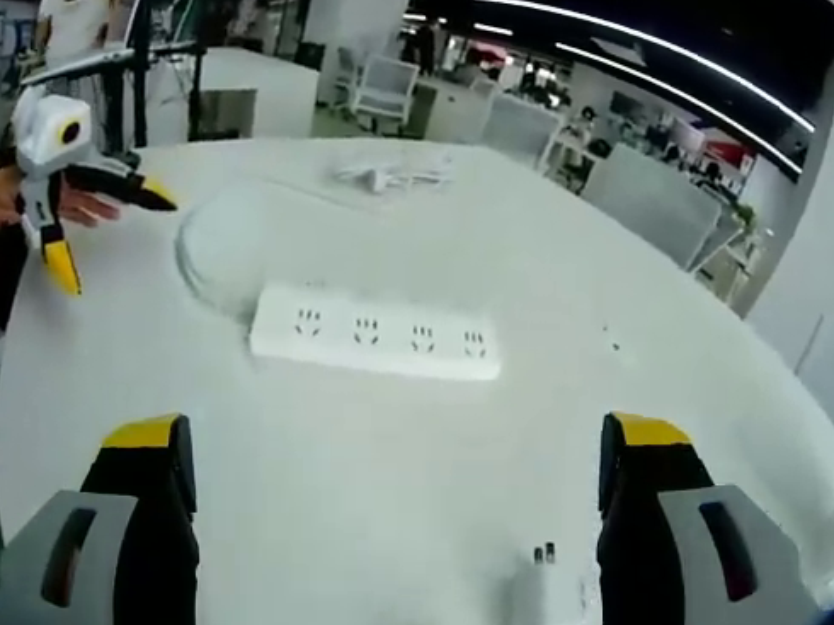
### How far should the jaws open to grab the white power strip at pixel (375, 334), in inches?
Close to 2.2 in.

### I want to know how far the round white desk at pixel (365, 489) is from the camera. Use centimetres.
19.2 cm from the camera.

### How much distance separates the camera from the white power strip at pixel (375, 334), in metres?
Around 0.273 m.

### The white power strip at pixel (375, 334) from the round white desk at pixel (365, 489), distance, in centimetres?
They're about 11.8 cm apart.

